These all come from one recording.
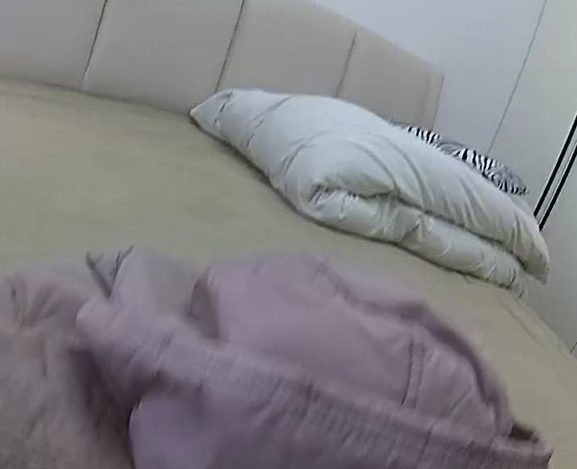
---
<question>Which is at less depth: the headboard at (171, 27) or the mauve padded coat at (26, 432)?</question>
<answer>Depth-wise, of the headboard at (171, 27) and the mauve padded coat at (26, 432), the nearer is the mauve padded coat.</answer>
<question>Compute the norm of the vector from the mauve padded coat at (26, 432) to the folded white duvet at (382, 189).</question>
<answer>As the crow flies, the mauve padded coat at (26, 432) to the folded white duvet at (382, 189) is 0.89 m.</answer>
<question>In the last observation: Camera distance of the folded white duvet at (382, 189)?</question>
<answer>The camera is separated from the folded white duvet at (382, 189) by 0.99 m.</answer>
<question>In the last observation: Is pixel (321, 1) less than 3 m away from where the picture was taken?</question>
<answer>yes</answer>
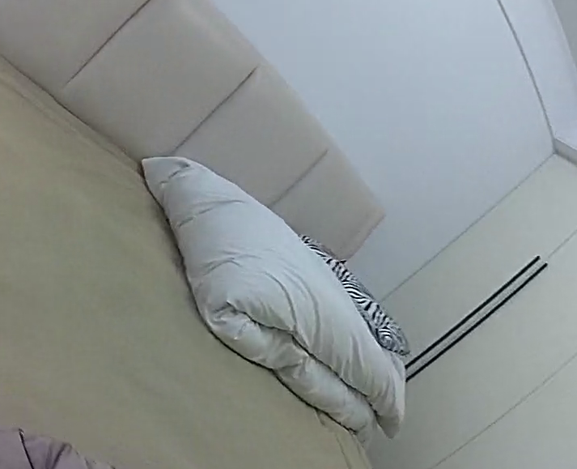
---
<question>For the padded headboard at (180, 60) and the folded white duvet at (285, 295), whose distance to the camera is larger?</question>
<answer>When the padded headboard at (180, 60) and the folded white duvet at (285, 295) are compared by camera distance, the farther is the padded headboard.</answer>
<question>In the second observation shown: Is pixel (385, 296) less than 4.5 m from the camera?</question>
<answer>yes</answer>
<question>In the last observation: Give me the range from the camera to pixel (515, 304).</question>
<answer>Pixel (515, 304) lies at roughly 2.11 m from the camera.</answer>
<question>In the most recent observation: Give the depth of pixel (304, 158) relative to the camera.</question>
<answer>The distance from the camera to pixel (304, 158) is 1.85 m.</answer>
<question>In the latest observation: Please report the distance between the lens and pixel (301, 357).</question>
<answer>The camera is separated from pixel (301, 357) by 1.13 m.</answer>
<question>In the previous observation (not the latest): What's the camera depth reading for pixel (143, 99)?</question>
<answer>In camera coordinates, pixel (143, 99) has a depth of 1.51 m.</answer>
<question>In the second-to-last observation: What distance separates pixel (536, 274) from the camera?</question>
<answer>Measured from the camera, pixel (536, 274) is 1.36 m away.</answer>
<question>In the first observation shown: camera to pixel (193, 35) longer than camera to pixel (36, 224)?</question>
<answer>yes</answer>
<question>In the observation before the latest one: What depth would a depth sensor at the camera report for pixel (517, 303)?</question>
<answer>The depth of pixel (517, 303) is 1.20 m.</answer>
